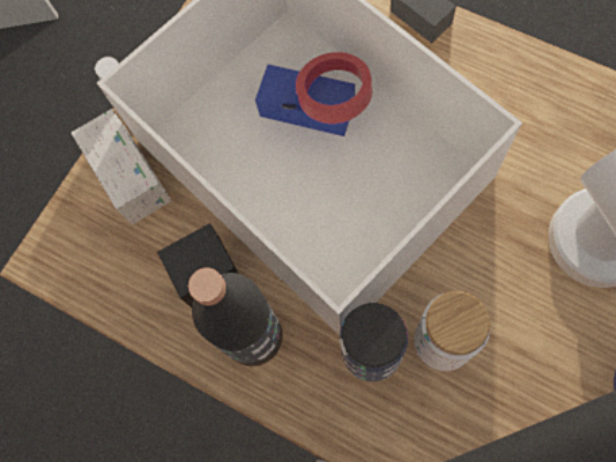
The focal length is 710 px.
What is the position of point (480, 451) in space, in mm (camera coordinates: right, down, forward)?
(118, 151, 495)

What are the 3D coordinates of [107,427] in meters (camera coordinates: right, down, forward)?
(-0.416, 0.407, 1.510)

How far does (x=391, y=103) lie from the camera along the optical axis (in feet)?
3.28

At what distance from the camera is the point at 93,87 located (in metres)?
1.75

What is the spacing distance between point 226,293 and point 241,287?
0.199 feet

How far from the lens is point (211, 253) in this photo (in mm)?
889

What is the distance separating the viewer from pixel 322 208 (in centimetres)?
96.1

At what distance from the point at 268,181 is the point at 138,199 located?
0.574ft

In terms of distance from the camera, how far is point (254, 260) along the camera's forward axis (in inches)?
37.39

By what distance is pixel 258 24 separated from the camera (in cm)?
102.2

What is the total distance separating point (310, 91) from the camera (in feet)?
3.14

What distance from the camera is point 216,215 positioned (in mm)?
955

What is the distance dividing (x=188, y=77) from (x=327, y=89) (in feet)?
0.64

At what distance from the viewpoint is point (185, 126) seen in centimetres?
101.0

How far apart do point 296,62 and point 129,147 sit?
27.4 centimetres

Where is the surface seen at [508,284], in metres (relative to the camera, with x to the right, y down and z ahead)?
(0.258, 0.068, 0.917)
